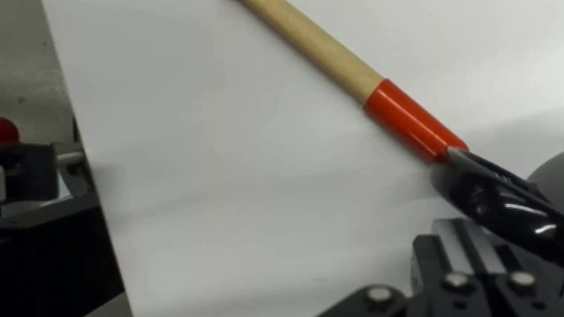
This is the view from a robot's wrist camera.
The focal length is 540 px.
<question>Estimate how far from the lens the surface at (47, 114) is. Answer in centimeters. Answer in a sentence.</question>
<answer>From the viewpoint of this photo, the surface at (47, 114) is 125.5 centimeters away.</answer>
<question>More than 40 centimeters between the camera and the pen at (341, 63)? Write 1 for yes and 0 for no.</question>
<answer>0</answer>
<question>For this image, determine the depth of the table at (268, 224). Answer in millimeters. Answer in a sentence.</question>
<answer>The table at (268, 224) sits 262 millimeters from the camera.</answer>
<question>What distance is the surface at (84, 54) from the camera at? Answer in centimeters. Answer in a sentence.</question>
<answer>The surface at (84, 54) has a depth from the camera of 27.8 centimeters.</answer>
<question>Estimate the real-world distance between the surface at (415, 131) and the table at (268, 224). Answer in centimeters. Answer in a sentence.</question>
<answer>The estimated distance from the table at (268, 224) to the surface at (415, 131) is 8.4 centimeters.</answer>
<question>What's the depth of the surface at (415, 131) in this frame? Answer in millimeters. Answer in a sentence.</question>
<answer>The distance from the camera to the surface at (415, 131) is 226 millimeters.</answer>
